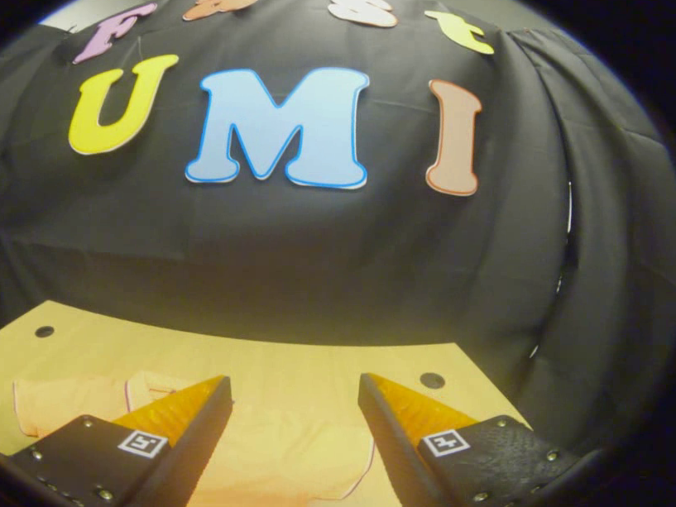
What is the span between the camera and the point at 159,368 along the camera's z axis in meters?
0.328

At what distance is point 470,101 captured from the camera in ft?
1.577

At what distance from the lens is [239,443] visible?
23.1 centimetres

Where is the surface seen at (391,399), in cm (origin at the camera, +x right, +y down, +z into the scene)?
(3.0, 8.3, 11.4)

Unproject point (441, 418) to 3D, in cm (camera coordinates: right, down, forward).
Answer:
(5.0, 8.1, 9.0)

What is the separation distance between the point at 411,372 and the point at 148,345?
0.506m

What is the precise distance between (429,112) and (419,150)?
0.114 metres

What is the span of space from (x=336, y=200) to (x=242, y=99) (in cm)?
31.0

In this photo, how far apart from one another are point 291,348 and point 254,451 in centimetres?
26.1

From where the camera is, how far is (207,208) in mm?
448

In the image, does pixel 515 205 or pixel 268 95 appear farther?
pixel 515 205

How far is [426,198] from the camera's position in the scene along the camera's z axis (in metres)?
0.510

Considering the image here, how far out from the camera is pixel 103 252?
413mm

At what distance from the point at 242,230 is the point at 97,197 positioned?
0.371 m

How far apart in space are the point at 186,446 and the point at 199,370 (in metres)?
0.368

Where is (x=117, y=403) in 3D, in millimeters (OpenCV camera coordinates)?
(-290, 234, 208)

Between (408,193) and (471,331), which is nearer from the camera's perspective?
(408,193)

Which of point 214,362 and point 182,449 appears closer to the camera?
point 182,449

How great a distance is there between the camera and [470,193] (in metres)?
0.520

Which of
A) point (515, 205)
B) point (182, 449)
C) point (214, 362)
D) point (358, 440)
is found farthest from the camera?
point (515, 205)

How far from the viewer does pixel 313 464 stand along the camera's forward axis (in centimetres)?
22.1

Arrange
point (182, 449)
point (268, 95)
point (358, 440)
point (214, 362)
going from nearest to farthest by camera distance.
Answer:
point (182, 449), point (358, 440), point (214, 362), point (268, 95)

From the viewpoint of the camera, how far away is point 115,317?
44.0 centimetres
